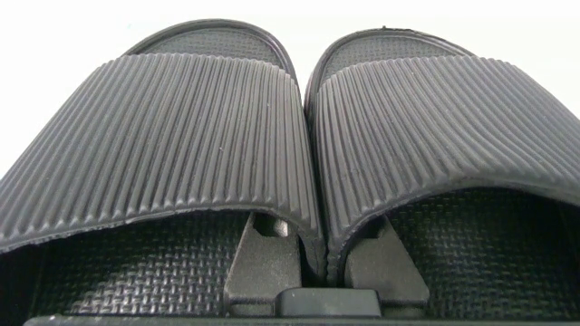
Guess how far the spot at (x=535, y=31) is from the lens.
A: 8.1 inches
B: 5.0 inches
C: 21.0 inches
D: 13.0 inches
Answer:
D
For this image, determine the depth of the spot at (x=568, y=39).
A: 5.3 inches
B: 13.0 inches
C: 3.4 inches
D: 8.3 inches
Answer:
B
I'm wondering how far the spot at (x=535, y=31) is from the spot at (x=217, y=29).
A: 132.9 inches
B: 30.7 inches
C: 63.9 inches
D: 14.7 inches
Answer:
D
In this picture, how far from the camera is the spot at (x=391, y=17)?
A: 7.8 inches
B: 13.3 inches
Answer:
B
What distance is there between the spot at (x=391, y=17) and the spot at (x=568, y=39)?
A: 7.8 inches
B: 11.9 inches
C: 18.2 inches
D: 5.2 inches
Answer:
A
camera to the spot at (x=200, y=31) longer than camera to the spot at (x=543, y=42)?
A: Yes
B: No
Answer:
B
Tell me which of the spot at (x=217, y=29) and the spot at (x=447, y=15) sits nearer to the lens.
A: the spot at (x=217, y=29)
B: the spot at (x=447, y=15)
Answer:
A
